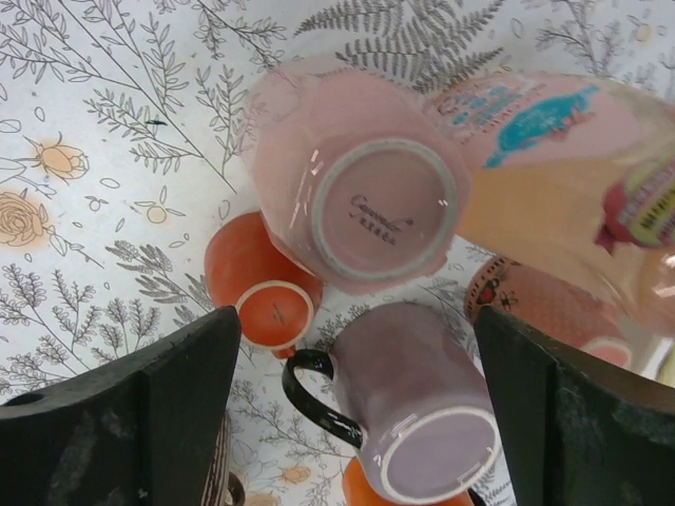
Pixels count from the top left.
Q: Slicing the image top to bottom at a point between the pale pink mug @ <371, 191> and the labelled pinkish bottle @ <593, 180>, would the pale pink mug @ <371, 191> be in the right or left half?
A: left
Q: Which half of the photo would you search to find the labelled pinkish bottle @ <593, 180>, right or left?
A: right
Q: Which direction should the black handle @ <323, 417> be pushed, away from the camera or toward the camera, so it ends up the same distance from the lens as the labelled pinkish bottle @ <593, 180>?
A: toward the camera
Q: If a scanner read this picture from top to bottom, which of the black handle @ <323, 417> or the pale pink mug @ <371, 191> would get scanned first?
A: the pale pink mug
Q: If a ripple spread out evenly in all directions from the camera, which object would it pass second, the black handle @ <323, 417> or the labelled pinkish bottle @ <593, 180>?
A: the black handle
